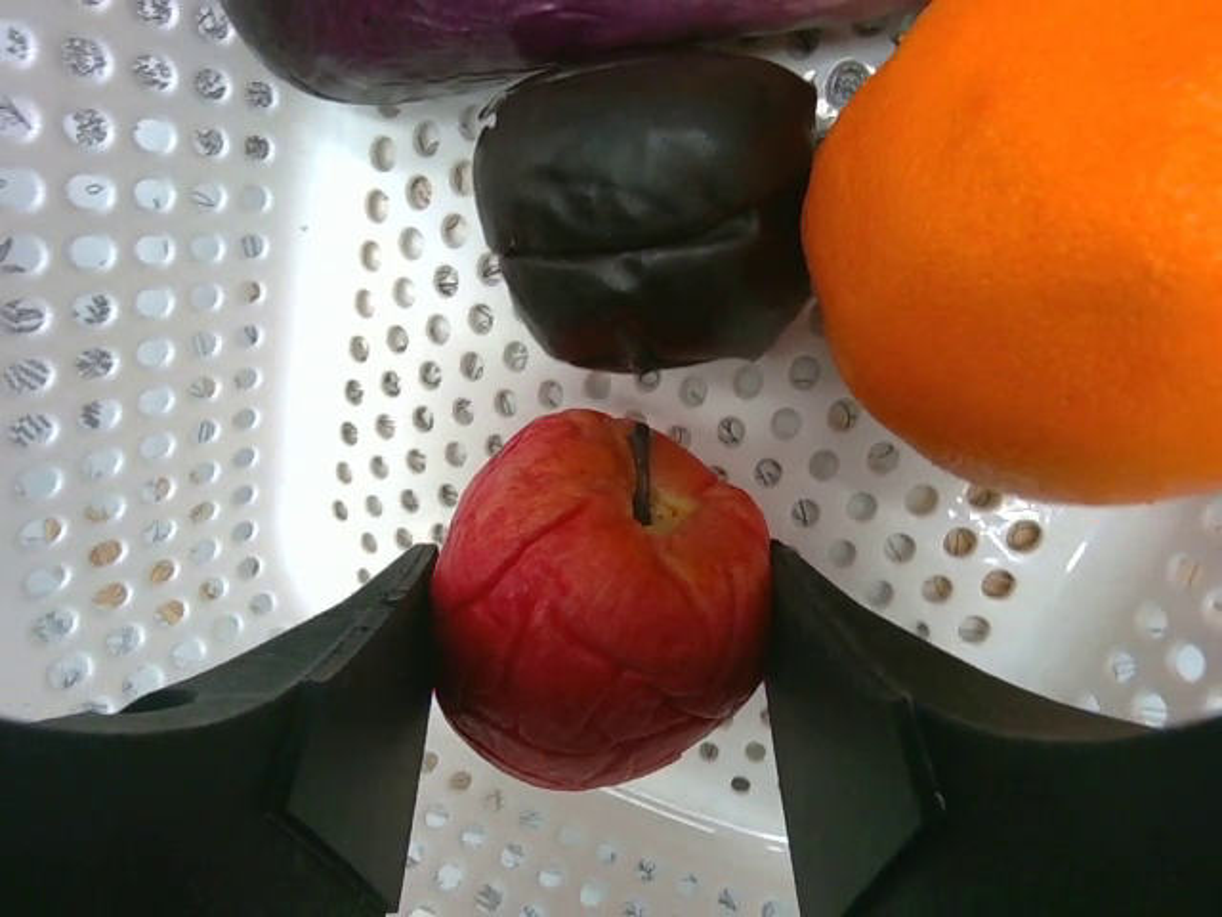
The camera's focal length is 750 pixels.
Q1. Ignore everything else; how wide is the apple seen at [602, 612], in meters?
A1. 0.056 meters.

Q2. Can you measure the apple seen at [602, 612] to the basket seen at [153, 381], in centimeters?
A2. 12.2 centimeters.

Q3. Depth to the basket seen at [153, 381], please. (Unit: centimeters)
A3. 16.6 centimeters.

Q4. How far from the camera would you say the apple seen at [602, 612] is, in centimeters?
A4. 10.9 centimeters.

